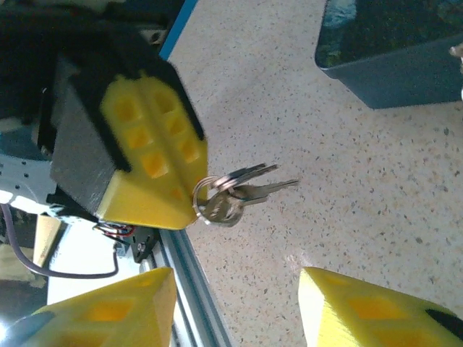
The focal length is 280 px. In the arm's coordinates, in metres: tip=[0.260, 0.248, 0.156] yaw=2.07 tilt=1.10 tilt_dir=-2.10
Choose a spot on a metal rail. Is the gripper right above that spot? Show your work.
Metal rail: at (192, 275)
Going straight down, the gripper lands at: (396, 287)
Error right in the picture ≈ -0.235 m
Error up in the picture ≈ 0.022 m
Picture right, in the arm's axes = (cos(yaw), sin(yaw)) = (cos(2.07), sin(2.07)) = (-0.479, 0.878)
Picture up, in the arm's axes = (-sin(yaw), cos(yaw)) = (-0.878, -0.479)
Move = error right · picture right + error up · picture up = -0.235 · (-0.479, 0.878) + 0.022 · (-0.878, -0.479) = (0.093, -0.217) m
Goal = tip + move = (0.260, 0.248) + (0.093, -0.217) = (0.353, 0.031) m
Length of the move = √(0.093² + (-0.217)²) = 0.236 m
Lined up (within 0.02 m)? 0.236 ≥ 0.02, so no
